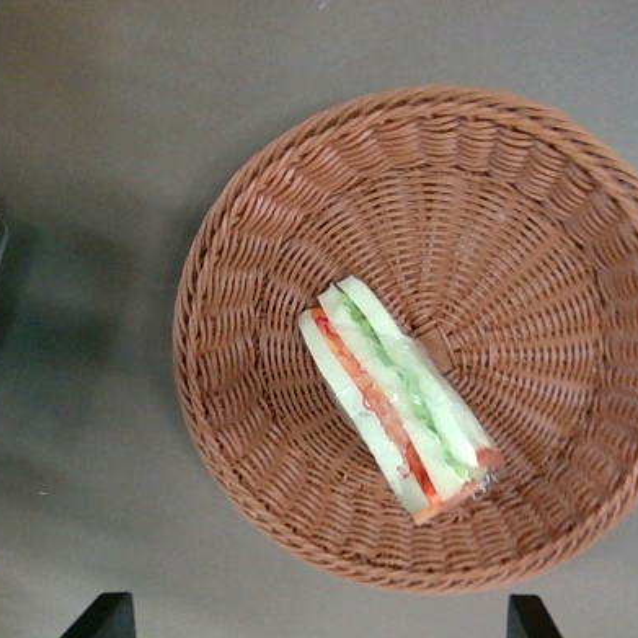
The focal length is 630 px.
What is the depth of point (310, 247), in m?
0.382
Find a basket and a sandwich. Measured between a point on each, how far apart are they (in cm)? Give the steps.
Basket: at (598, 245), depth ≈ 35.5 cm
Sandwich: at (397, 397), depth ≈ 32.2 cm
Difference in the image plane ≈ 14.3 cm
Depth difference = 35.5 − 32.2 = 3.3 cm
Straight-line distance = √(difference in the image plane² + depth difference²) = √(14.3² + 3.3²) = 14.7 cm
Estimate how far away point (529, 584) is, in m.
0.456
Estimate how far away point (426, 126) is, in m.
0.327
